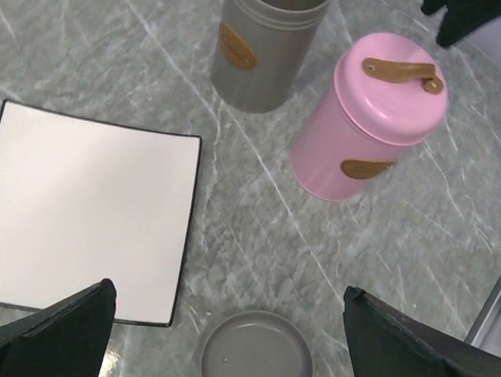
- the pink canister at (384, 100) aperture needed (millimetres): 91
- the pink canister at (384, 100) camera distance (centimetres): 34.3
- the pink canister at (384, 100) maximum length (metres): 0.182
